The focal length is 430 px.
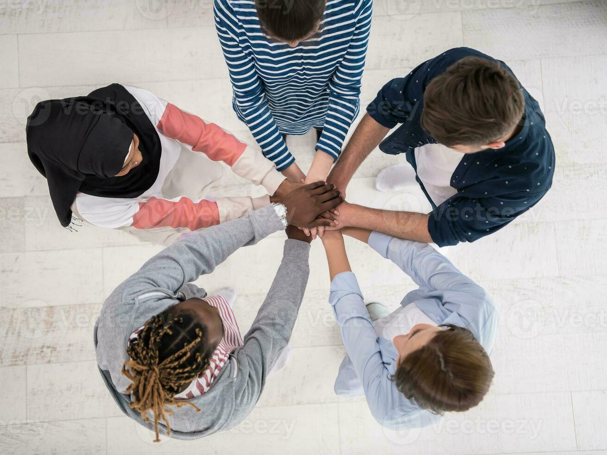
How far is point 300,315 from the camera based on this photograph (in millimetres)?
2188

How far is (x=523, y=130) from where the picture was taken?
107 centimetres

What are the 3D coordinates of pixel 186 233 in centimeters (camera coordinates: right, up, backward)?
(-49, -3, -179)

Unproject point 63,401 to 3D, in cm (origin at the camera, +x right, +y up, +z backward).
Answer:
(-121, -88, -217)

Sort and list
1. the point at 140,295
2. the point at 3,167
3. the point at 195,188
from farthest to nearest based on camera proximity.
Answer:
the point at 3,167 > the point at 195,188 > the point at 140,295

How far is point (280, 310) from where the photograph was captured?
1.37 meters

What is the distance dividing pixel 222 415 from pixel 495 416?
1.58m

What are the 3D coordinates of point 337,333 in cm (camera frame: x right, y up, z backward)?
(17, -54, -219)

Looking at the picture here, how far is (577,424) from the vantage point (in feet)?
6.98

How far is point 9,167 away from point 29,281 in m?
0.60

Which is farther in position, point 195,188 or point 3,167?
point 3,167

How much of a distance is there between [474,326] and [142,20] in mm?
2206

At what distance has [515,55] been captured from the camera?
2258mm

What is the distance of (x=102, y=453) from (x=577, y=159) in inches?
113

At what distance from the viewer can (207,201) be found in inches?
66.0

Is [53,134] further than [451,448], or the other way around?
[451,448]

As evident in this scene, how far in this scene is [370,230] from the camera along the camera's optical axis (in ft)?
5.53

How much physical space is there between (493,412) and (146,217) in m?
1.91

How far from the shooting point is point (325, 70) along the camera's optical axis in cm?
137

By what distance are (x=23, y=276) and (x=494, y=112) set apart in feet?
7.55

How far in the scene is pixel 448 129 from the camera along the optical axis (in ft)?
3.45

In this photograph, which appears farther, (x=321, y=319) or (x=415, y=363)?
(x=321, y=319)

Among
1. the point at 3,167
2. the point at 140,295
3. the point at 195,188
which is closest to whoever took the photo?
the point at 140,295
